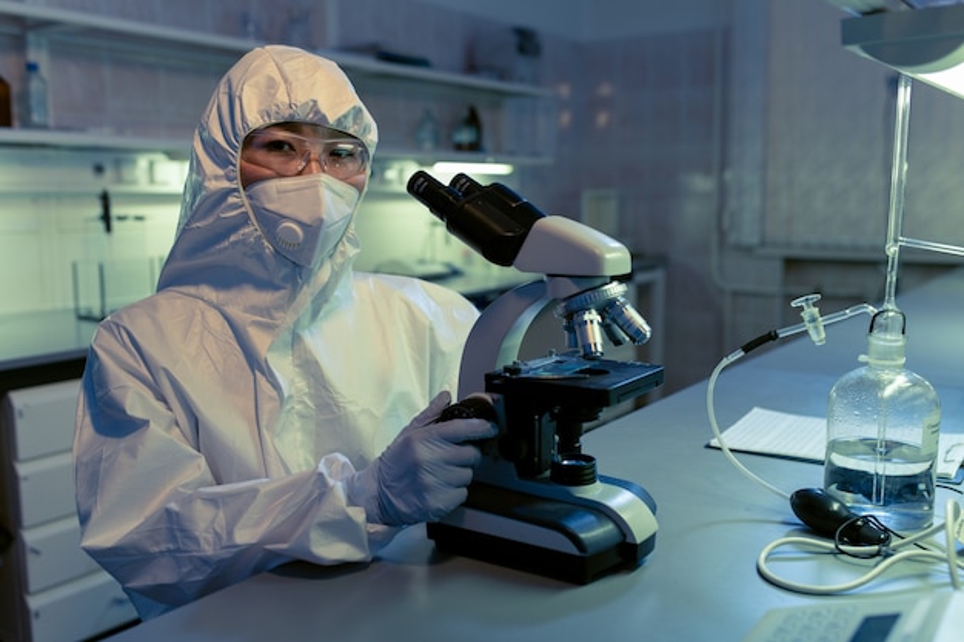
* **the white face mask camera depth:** 1.53m
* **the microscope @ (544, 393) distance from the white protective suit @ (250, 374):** 0.46m
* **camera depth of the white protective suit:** 1.54m
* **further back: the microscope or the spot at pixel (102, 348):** the spot at pixel (102, 348)
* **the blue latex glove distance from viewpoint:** 1.24m
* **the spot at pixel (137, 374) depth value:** 1.46m
